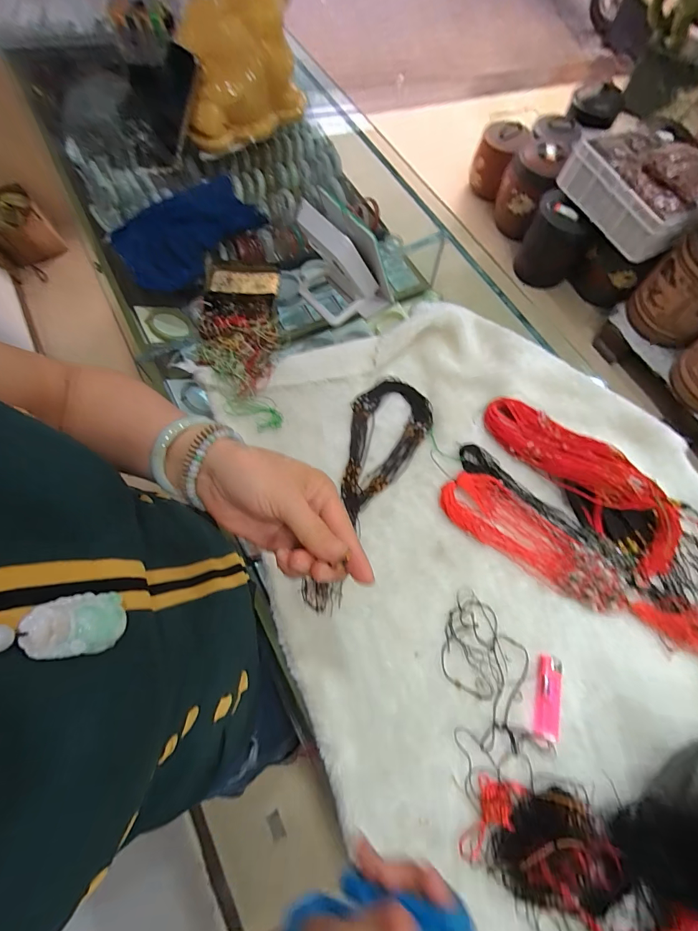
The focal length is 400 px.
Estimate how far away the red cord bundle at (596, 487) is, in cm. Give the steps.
Opposite edges: (498, 397), (673, 559)
Real size ~ 29.9 cm
Apparent size = sqrt((673 - 498)**2 + (559 - 397)**2) = 238 px
Depth = focal length * real size / apparent size = 400 * 29.9 / 238 = 50.3 cm
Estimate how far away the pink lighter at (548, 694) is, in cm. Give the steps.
Opposite edges: (552, 657), (544, 743)
Real size ~ 9.5 cm
Apparent size = sqrt((552 - 544)**2 + (743 - 657)**2) = 86 px
Depth = focal length * real size / apparent size = 400 * 9.5 / 86 = 44.2 cm
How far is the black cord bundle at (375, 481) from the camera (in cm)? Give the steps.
Opposite edges: (416, 389), (303, 600)
Real size ~ 31.1 cm
Apparent size = sqrt((416 - 303)**2 + (600 - 389)**2) = 239 px
Depth = focal length * real size / apparent size = 400 * 31.1 / 239 = 52.1 cm
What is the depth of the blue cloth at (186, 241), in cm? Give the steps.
Opposite edges: (131, 277), (238, 198)
Real size ~ 22.4 cm
Apparent size = sqrt((238 - 131)**2 + (277 - 198)**2) = 133 px
Depth = focal length * real size / apparent size = 400 * 22.4 / 133 = 67.4 cm
